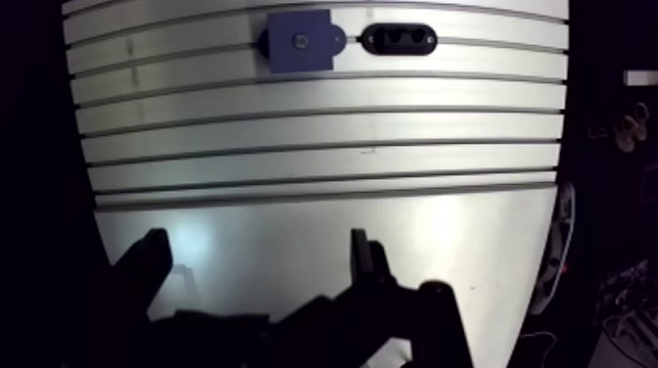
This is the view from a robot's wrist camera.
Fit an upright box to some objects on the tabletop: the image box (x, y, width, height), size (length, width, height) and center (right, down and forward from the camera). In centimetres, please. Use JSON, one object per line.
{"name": "blue square block", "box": [267, 10, 80, 63], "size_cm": [9.2, 7.3, 7.4], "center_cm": [-2.5, -17.9, 45.0]}
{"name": "black oval socket", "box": [358, 23, 79, 33], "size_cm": [10.2, 4.3, 4.2], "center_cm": [9.4, -19.2, 46.7]}

